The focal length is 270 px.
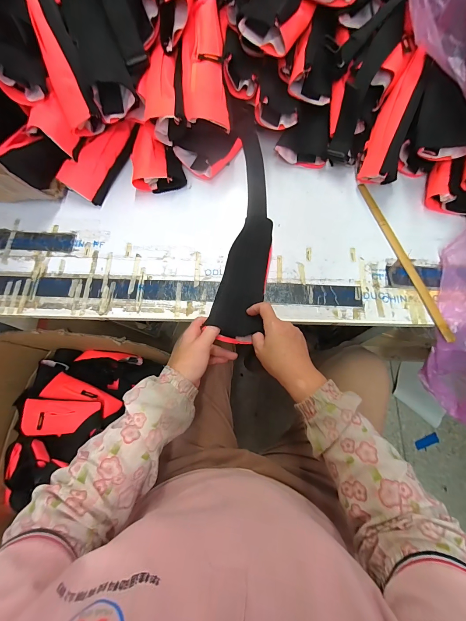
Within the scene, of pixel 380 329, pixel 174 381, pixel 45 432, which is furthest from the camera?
pixel 45 432

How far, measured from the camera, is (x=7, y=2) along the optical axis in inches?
17.01

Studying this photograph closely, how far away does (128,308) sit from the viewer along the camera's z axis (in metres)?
0.49

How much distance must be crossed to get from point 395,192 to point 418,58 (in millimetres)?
205

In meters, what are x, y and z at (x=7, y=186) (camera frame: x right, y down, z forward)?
(-0.397, -0.218, 0.482)

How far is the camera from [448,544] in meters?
0.25

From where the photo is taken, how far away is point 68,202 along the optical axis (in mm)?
566

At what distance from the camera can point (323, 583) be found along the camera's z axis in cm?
21.3

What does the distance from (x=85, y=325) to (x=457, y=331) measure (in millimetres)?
1199

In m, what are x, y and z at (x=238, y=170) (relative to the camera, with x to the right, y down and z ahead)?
(0.013, -0.296, 0.580)

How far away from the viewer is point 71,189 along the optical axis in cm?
55.2

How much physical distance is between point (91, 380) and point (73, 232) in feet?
1.74

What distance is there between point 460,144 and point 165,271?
55.6 centimetres

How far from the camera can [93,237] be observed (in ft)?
1.77

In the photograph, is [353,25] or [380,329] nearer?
[353,25]

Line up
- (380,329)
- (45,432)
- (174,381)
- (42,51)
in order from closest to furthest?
(174,381), (42,51), (380,329), (45,432)

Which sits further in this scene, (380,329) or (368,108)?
(380,329)

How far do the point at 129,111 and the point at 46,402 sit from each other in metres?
0.75

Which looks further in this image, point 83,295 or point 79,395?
point 79,395

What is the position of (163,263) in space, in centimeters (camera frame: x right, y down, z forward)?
(-13.2, -8.9, 51.9)

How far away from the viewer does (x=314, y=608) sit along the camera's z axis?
0.646ft

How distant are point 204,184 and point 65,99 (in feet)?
0.89

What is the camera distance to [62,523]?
28.0 centimetres
